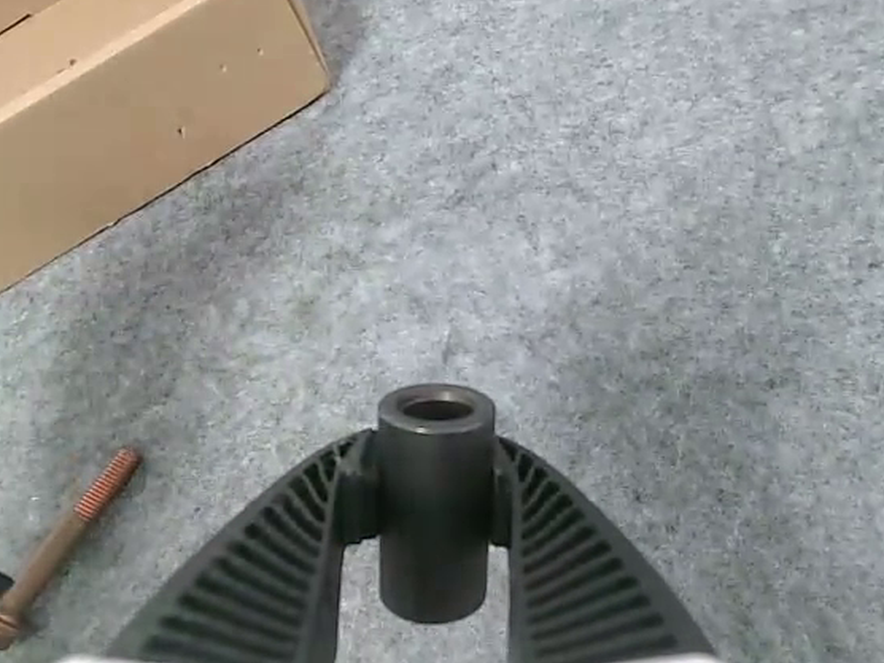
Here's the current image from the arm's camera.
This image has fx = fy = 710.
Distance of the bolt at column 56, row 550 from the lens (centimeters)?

~24.8 centimeters

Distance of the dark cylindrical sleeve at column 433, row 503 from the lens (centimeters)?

~12.0 centimeters

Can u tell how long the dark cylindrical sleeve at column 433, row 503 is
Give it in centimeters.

~4.3 centimeters

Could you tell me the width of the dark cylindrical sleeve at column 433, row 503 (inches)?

~0.8 inches

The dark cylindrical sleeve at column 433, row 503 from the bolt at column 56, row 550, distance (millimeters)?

~194 millimeters

